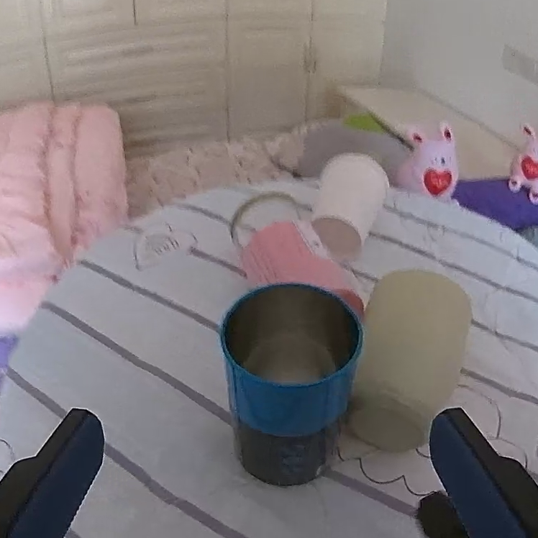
Width-wise, the blue metal cup at pixel <291, 341> comes in at 5.5 cm.
The distance from the white paper cup at pixel <354, 185> to the blue metal cup at pixel <291, 341> is 22.2 cm.
The blue metal cup at pixel <291, 341> lies at roughly 22.6 cm from the camera.
The depth at the white paper cup at pixel <354, 185> is 39.8 cm.
